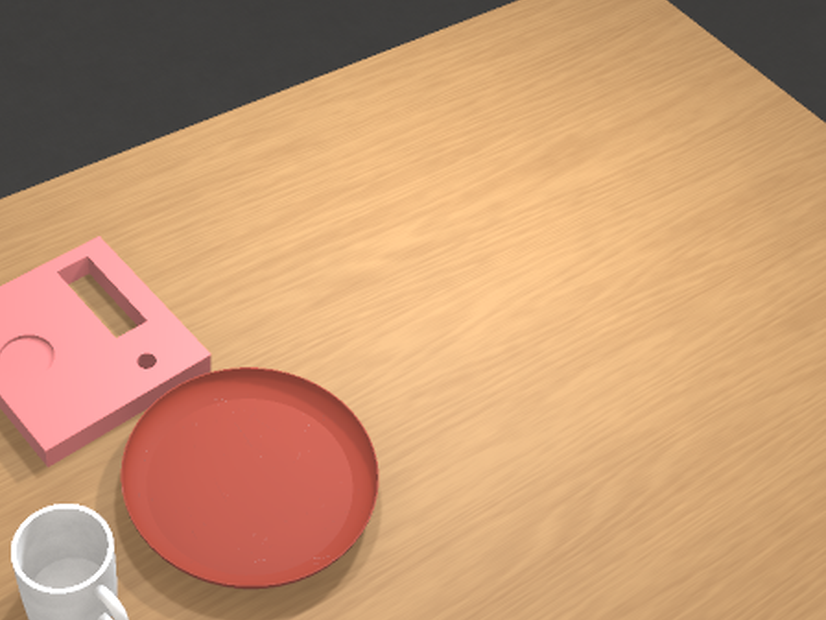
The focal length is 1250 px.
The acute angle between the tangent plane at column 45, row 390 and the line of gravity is 90°.
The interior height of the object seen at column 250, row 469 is 2.0cm.
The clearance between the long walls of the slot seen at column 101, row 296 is 3.5cm.
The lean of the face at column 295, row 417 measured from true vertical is 88°.
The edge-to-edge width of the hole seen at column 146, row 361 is 1.8cm.
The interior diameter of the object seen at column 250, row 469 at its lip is 21.7cm.
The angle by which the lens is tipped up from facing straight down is 41°.
